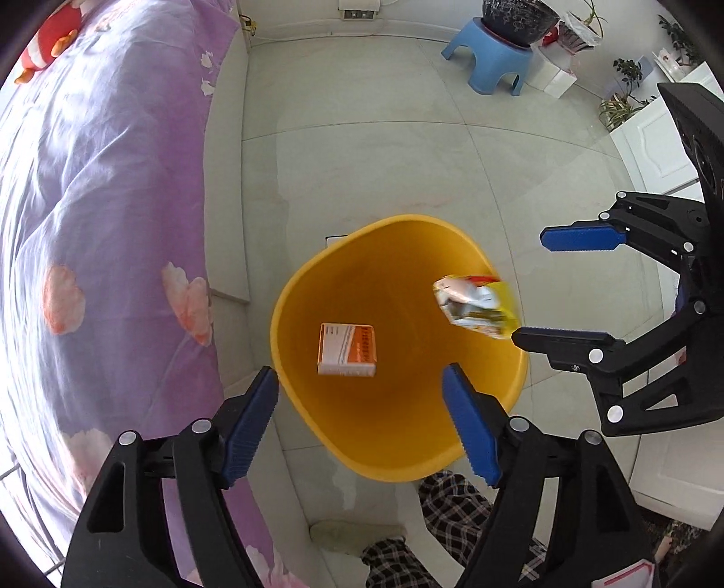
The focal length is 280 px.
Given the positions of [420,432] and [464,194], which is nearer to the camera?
[420,432]

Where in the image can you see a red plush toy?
(45, 45)

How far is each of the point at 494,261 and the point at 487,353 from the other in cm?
44.1

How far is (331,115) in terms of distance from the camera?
0.651 meters

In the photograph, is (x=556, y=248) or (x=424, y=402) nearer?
(x=556, y=248)

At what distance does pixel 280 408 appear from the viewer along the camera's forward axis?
22.00 inches

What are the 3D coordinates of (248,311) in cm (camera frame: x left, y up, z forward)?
(24.5, -3.2, 57.4)

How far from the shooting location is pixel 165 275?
0.553ft

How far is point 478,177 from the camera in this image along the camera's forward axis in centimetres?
67.2

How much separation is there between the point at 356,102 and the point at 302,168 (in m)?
0.285

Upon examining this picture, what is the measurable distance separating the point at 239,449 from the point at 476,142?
0.888 m

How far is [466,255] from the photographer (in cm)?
25.0

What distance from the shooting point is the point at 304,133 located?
637 mm

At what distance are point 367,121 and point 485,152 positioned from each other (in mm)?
360

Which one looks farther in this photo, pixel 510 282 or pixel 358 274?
pixel 510 282

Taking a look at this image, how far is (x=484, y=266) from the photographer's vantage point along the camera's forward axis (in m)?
0.237

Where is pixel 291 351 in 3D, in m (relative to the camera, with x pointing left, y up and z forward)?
(0.061, -0.048, 0.237)

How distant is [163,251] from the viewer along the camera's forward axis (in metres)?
0.167

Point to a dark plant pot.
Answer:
(520,17)
